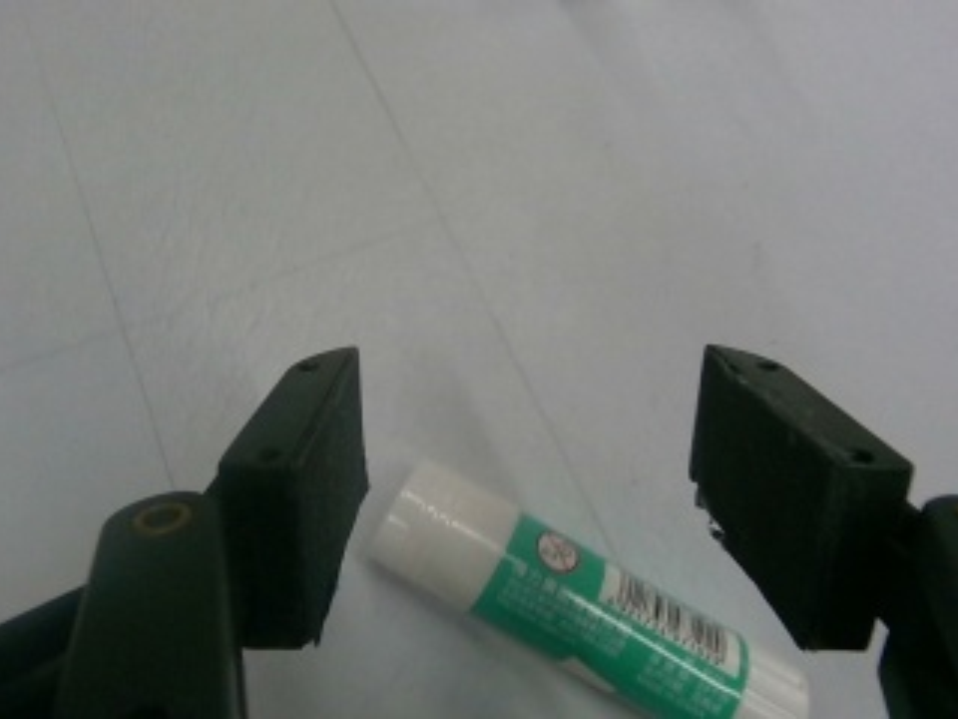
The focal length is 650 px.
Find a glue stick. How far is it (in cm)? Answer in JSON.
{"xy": [462, 543], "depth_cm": 14.1}
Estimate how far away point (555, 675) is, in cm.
15.6
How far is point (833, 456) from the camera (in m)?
0.071
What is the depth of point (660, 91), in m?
0.218
